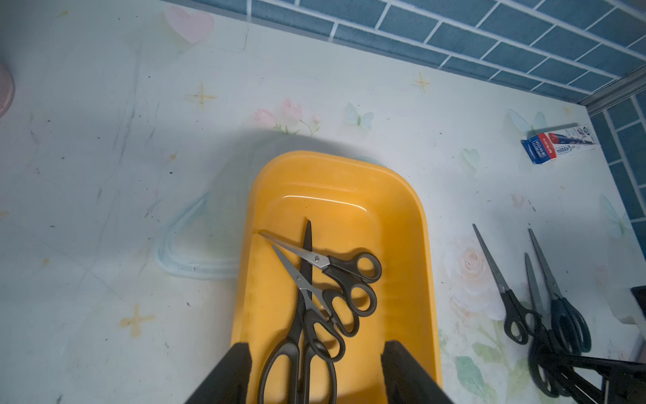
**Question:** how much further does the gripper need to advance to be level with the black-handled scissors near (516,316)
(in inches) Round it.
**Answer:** 6in.

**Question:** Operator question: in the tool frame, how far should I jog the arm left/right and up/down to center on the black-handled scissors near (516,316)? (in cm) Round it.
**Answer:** Right 26cm, down 16cm.

